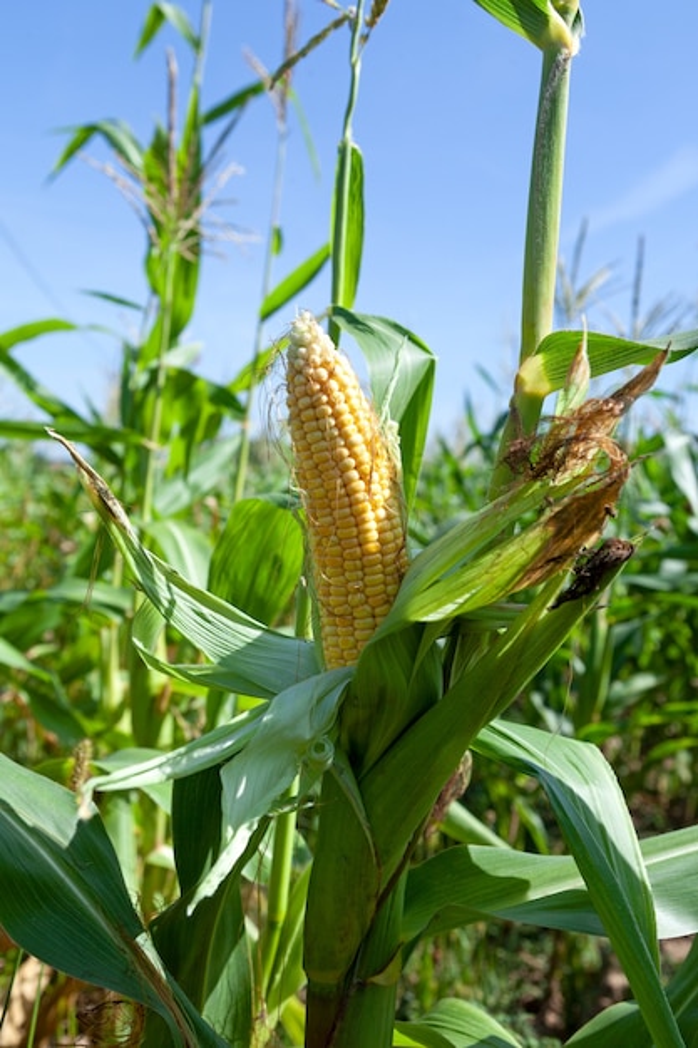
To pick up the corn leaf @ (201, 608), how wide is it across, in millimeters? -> Just about 41 millimeters.
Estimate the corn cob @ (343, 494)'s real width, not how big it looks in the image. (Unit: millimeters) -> I'd say 45 millimeters.
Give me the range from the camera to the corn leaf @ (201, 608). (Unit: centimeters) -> Roughly 73.6 centimeters.
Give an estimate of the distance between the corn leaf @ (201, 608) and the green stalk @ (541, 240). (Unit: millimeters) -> My estimate is 245 millimeters.
